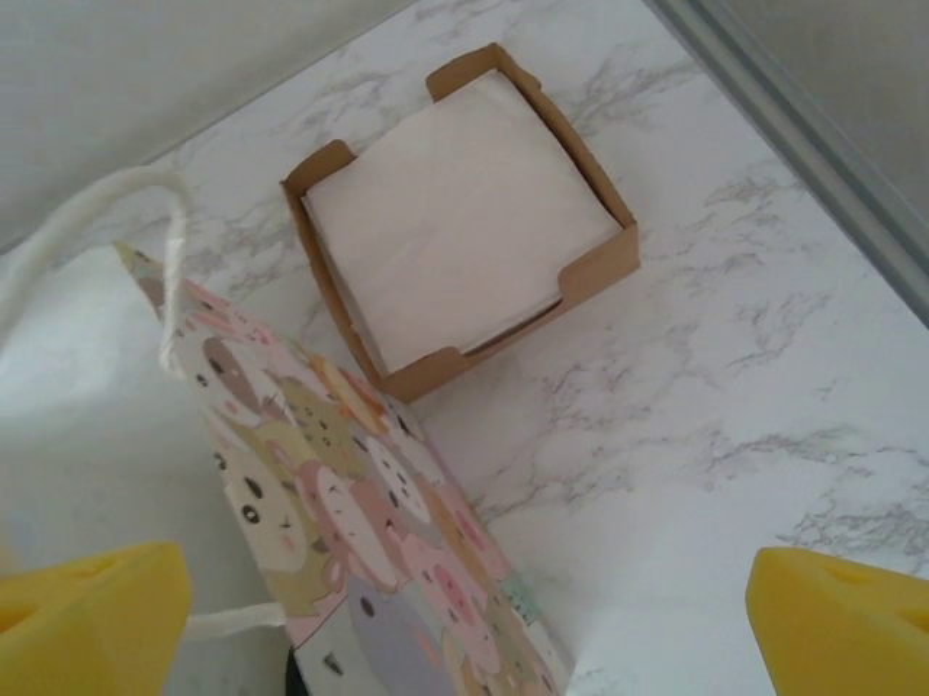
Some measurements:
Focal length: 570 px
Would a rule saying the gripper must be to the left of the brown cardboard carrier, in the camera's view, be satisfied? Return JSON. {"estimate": "yes"}
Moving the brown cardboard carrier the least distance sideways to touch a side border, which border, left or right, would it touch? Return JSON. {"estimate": "right"}
